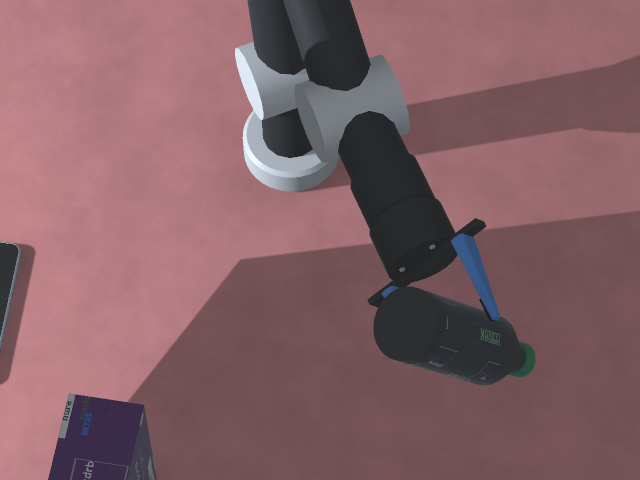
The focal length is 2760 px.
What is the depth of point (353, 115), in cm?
236.9
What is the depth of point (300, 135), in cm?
266.0
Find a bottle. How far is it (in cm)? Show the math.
Location: (449, 337)
Endpoints: (443, 374), (466, 304)
Apparent span = √((466 - 443)² + (374 - 304)²) = 74 px
True span ≈ 6.0 cm
Distance = focal length × true span / apparent span = 2760 × 6.0 / 74 = 223.8 cm
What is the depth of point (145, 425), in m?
2.454
